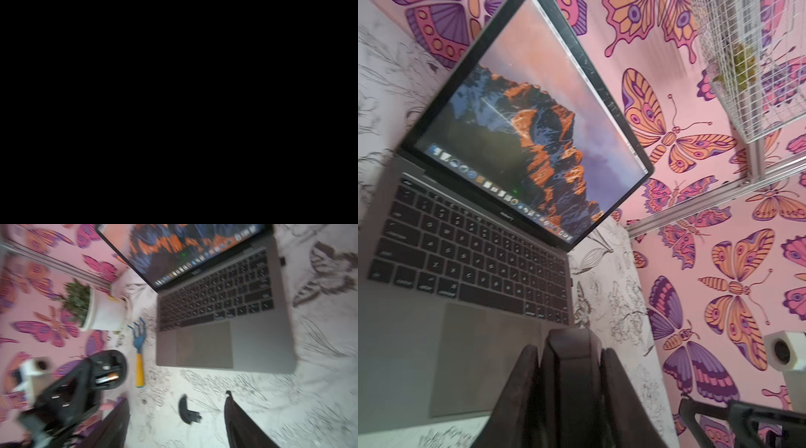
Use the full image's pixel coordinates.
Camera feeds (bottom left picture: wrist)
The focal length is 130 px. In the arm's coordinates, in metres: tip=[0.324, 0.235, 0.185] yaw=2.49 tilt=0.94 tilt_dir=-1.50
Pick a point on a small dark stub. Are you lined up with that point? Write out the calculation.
Small dark stub: at (282, 261)
Going straight down, the gripper lands at: (243, 379)
Offset right in the picture ≈ 0.076 m
Offset up in the picture ≈ 0.177 m
Picture right, in the arm's axes = (cos(yaw), sin(yaw)) = (cos(2.49), sin(2.49)) = (-0.795, 0.606)
Picture up, in the arm's axes = (-sin(yaw), cos(yaw)) = (-0.606, -0.795)
Move = offset right × picture right + offset up × picture up = 0.076 × (-0.795, 0.606) + 0.177 × (-0.606, -0.795) = (-0.168, -0.095) m
Target = tip + move = (0.324, 0.235) + (-0.168, -0.095) = (0.156, 0.140) m
Length of the move = √((-0.168)² + (-0.095)²) = 0.193 m
Lined up (within 0.02 m)? 0.193 ≥ 0.02, so no
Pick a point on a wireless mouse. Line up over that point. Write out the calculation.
Wireless mouse: at (108, 369)
Going straight down, the gripper lands at: (243, 379)
Offset right in the picture ≈ -0.153 m
Offset up in the picture ≈ 0.017 m
Picture right, in the arm's axes = (cos(yaw), sin(yaw)) = (cos(2.49), sin(2.49)) = (-0.795, 0.606)
Picture up, in the arm's axes = (-sin(yaw), cos(yaw)) = (-0.606, -0.795)
Move = offset right × picture right + offset up × picture up = -0.153 × (-0.795, 0.606) + 0.017 × (-0.606, -0.795) = (0.111, -0.106) m
Target = tip + move = (0.324, 0.235) + (0.111, -0.106) = (0.435, 0.129) m
Length of the move = √(0.111² + (-0.106)²) = 0.153 m
Lined up before moving (within 0.02 m)? 0.153 ≥ 0.02, so no
